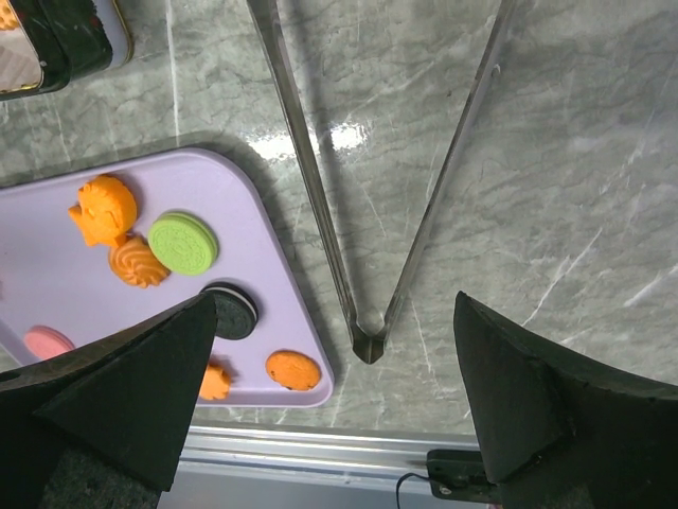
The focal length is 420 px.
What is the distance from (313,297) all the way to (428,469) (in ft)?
0.684

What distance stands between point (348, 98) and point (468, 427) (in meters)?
0.272

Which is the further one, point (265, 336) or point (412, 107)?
point (265, 336)

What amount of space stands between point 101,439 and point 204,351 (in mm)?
57

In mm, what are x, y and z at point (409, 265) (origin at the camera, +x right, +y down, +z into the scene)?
(38, 8, 252)

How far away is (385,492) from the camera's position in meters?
0.419

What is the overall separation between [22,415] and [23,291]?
1.151 ft

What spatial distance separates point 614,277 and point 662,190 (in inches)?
2.14

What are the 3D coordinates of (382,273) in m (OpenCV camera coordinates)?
(0.022, 0.013, 0.260)

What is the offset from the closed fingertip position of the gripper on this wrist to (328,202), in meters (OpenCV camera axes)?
(-0.005, -0.047, 0.088)

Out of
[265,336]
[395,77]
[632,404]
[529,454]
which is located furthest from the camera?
[265,336]

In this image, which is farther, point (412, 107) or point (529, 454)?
point (412, 107)

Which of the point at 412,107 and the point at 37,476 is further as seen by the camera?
the point at 412,107

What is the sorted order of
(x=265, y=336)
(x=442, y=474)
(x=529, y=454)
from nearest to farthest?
(x=529, y=454) → (x=265, y=336) → (x=442, y=474)

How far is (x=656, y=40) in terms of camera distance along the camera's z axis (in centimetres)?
16.5

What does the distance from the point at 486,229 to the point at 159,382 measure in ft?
0.591

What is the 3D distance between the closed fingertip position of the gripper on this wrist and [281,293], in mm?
138

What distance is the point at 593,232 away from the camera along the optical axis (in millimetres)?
217

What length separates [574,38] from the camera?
0.170 m

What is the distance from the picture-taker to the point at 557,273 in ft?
0.773

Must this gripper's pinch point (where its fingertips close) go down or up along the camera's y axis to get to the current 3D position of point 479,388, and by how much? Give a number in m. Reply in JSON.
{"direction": "down", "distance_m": 0.021}

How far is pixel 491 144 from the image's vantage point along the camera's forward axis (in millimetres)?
202

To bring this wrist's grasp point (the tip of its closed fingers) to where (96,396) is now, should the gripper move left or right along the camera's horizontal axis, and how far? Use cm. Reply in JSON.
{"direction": "left", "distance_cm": 4.4}

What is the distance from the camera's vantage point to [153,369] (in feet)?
0.340

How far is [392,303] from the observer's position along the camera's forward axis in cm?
27.2

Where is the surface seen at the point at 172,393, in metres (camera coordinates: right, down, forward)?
(-0.048, 0.039, 0.114)

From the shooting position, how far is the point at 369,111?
0.668 ft
